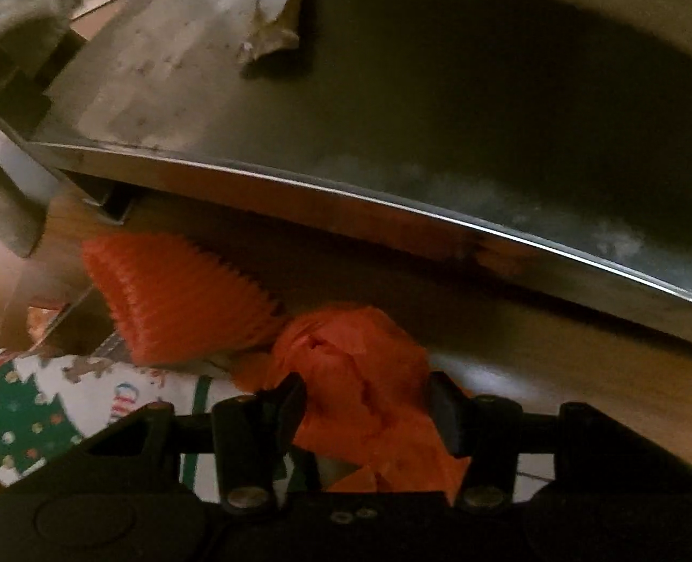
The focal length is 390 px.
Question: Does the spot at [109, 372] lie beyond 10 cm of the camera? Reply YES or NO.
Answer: YES.

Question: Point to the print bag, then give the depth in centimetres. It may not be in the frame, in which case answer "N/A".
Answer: [38, 406], 15 cm

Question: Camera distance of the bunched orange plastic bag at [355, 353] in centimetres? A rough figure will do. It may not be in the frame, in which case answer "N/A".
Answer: 14 cm.

